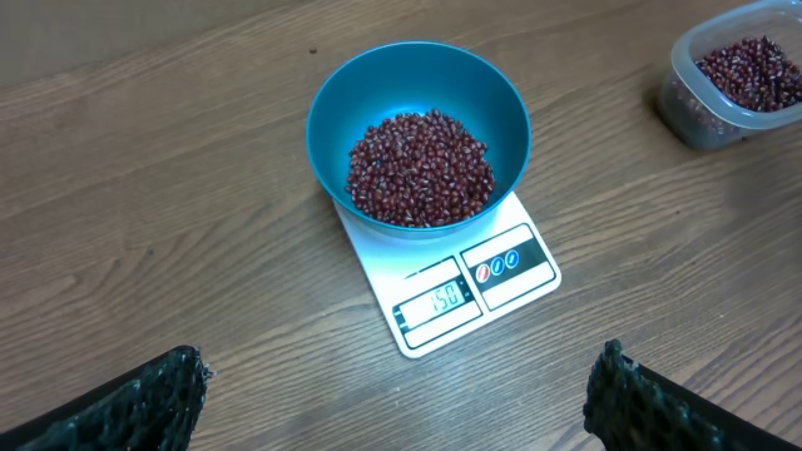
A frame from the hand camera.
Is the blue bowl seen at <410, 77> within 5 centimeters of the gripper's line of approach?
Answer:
yes
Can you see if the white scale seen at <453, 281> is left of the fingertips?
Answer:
no
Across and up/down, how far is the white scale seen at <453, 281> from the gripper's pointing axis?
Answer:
right 4.2 centimeters, then down 12.0 centimeters
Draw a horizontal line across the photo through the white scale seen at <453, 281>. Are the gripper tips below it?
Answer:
yes
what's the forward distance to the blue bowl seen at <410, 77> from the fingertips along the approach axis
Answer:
approximately 30.8 centimeters
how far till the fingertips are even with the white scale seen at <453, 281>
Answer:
approximately 21.8 centimeters
